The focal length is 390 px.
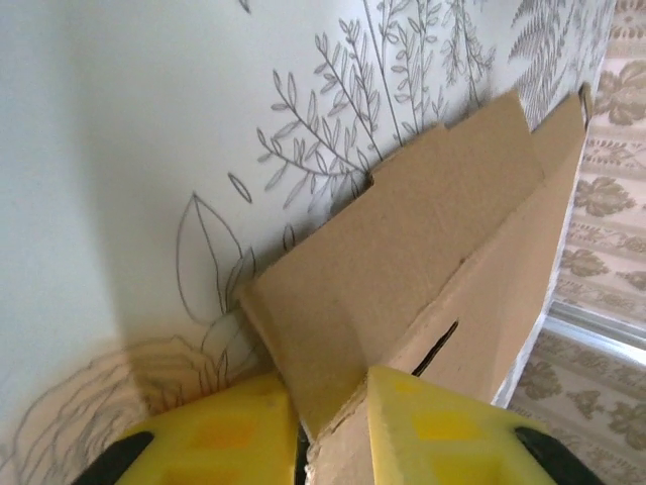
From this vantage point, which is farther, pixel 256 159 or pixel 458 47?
pixel 458 47

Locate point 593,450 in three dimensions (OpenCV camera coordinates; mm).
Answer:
(387, 300, 565)

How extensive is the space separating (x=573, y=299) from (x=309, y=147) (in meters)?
0.706

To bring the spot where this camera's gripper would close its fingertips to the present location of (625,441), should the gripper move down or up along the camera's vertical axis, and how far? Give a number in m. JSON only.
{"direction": "down", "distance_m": 0.250}

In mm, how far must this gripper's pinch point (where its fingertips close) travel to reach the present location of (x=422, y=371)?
61

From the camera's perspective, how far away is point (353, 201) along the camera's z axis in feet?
0.316

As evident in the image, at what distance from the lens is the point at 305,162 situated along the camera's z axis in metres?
0.083

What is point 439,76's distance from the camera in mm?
117

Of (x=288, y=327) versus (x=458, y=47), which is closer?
(x=288, y=327)

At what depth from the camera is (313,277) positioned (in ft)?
0.284

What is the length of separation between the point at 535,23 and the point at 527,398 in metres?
0.624

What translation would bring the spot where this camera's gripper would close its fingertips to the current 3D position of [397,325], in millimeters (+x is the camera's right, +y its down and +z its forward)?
(17, -12, 11)

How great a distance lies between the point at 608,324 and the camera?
2.060 ft

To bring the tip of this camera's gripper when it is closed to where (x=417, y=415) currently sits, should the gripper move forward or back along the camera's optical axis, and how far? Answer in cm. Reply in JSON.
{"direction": "back", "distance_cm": 2.4}

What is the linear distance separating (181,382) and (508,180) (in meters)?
0.137

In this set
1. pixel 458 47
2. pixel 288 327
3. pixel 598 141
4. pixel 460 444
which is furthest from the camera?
pixel 598 141

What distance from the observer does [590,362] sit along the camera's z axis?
63.4cm

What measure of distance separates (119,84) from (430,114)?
92 mm

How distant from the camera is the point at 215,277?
0.073 m

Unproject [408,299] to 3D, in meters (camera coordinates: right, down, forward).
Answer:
(0.023, 0.016, 0.109)

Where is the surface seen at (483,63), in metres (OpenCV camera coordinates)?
(0.056, -0.064, 0.140)

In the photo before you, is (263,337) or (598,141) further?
(598,141)

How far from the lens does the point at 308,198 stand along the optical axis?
8.7 centimetres

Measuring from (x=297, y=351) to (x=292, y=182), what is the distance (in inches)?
1.39

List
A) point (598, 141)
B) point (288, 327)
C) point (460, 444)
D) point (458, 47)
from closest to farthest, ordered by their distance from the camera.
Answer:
1. point (460, 444)
2. point (288, 327)
3. point (458, 47)
4. point (598, 141)

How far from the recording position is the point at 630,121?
379mm

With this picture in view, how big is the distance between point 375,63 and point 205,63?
0.046m
